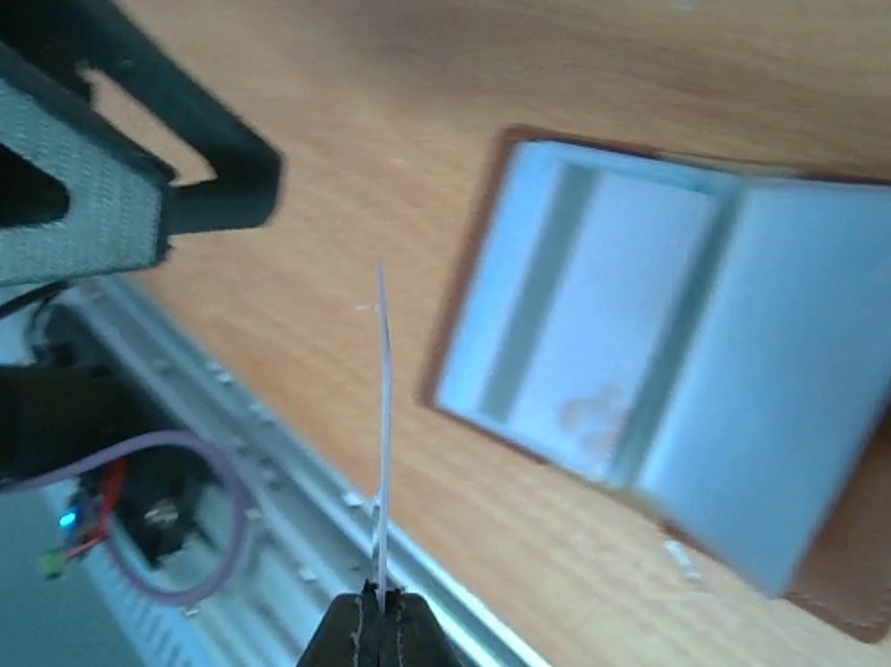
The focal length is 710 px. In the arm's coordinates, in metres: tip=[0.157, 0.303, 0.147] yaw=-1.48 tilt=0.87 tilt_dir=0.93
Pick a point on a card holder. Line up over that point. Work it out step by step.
Card holder: pixel (859, 568)
Spot straight below the gripper: (687, 536)
Error right in the image ≈ 0.036 m
Error up in the image ≈ -0.005 m
Image right, in the arm's axes = (cos(yaw), sin(yaw)) = (cos(-1.48), sin(-1.48)) = (0.091, -0.996)
Image up, in the arm's axes = (-sin(yaw), cos(yaw)) = (0.996, 0.091)
Move = error right × image right + error up × image up = 0.036 × (0.091, -0.996) + (-0.005) × (0.996, 0.091) = (-0.002, -0.036) m
Target = tip + move = (0.157, 0.303) + (-0.002, -0.036) = (0.155, 0.267) m
Distance to move = √((-0.002)² + (-0.036)²) = 0.036 m
Lined up already (within 0.02 m)? 0.036 ≥ 0.02, so no
